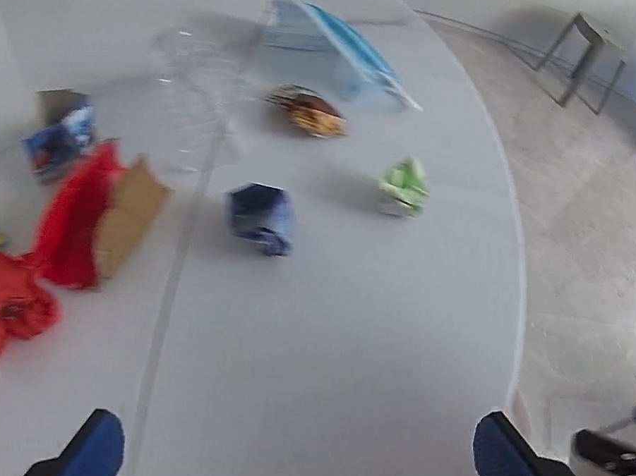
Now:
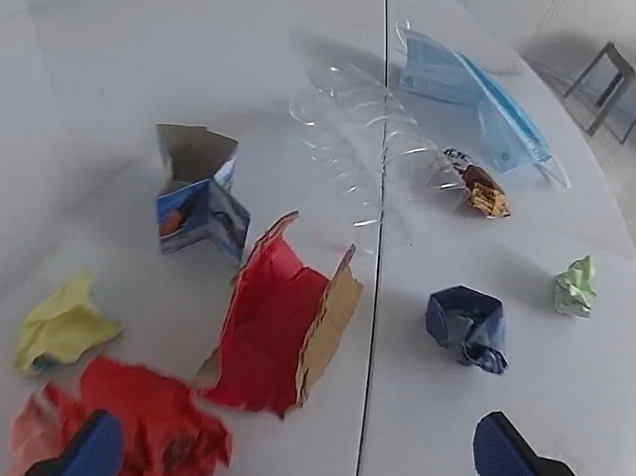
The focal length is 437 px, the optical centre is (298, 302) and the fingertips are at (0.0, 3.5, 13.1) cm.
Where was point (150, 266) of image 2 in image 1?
[33, 195]
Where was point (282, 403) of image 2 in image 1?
[89, 276]
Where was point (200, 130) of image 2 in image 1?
[67, 92]
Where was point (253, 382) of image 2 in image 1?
[78, 263]
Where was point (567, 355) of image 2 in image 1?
[390, 251]
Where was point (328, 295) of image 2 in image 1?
[121, 191]
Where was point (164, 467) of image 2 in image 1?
[2, 326]
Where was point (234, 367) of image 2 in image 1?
[66, 254]
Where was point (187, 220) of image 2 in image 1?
[54, 156]
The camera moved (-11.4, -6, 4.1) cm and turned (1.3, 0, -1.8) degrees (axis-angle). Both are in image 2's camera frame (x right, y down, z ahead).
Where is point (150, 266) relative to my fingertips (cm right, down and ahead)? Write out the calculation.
Match in image 1: (33, 195)
Lens distortion: too large to triangulate
Depth by eye ≈ 24.0 cm
Right of the camera ≈ -8.5 cm
Down from the camera ≈ -2.0 cm
From the fingertips = (right, down, depth) - fingertips = (-8.5, -2.0, 24.0) - (0.0, 3.5, 13.1) = (-8.5, -5.5, 10.9) cm
Between the fingers? no
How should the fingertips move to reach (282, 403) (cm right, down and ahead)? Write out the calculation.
Match in image 1: (89, 276)
Lens distortion: too large to triangulate
Depth by eye ≈ 20.2 cm
Right of the camera = (x - centre x) * depth / focal length = (282 - 298) * 20.2 / 437 = -0.7 cm
Down from the camera = (y - centre y) * depth / focal length = (403 - 302) * 20.2 / 437 = 4.7 cm
From the fingertips = (right, down, depth) - fingertips = (-0.7, 4.7, 20.2) - (0.0, 3.5, 13.1) = (-0.7, 1.2, 7.1) cm
Between the fingers? no
